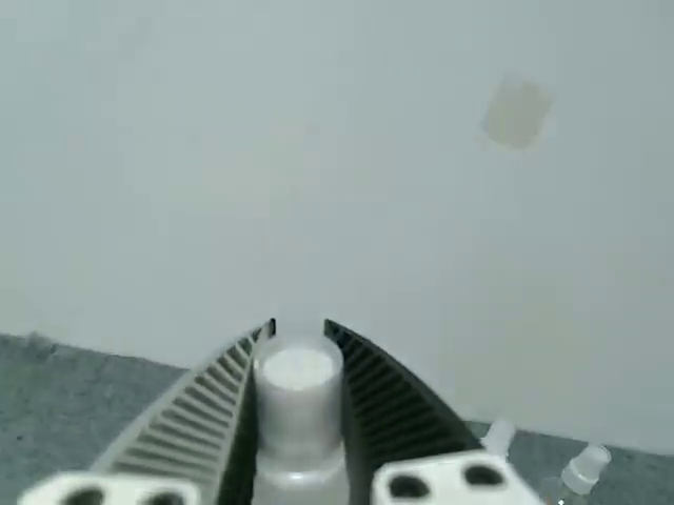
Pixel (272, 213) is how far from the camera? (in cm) Approx. 48.1 centimetres
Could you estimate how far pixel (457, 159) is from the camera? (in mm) Approx. 472 millimetres
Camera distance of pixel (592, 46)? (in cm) Approx. 44.0 centimetres
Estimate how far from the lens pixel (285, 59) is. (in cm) Approx. 42.5 centimetres
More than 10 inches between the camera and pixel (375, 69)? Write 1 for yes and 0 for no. 1
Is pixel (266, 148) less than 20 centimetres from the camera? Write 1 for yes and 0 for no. 0
